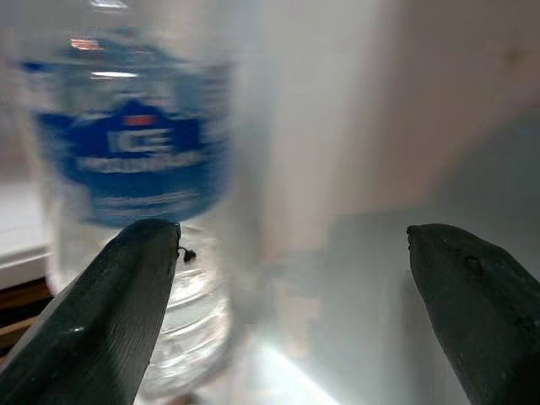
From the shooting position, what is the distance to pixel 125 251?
7.2 cm

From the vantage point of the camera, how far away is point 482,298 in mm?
67

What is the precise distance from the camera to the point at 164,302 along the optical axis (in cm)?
9.0

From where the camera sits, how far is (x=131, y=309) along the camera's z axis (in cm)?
6.6

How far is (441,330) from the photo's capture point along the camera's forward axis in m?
0.084

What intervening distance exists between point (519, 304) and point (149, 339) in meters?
0.075

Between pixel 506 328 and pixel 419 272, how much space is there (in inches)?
1.35

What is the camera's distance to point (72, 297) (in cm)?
6.0

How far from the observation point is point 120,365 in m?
0.064

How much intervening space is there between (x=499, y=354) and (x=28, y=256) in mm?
311

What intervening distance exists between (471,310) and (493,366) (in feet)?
0.034

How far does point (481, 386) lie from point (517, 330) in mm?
19

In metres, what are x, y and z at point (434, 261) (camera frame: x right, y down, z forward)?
(0.041, 0.016, 0.085)

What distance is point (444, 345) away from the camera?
84mm

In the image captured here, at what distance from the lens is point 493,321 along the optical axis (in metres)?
0.064

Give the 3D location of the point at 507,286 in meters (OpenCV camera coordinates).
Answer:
(0.045, 0.017, 0.064)

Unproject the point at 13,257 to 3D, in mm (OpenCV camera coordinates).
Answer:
(-196, 46, 262)
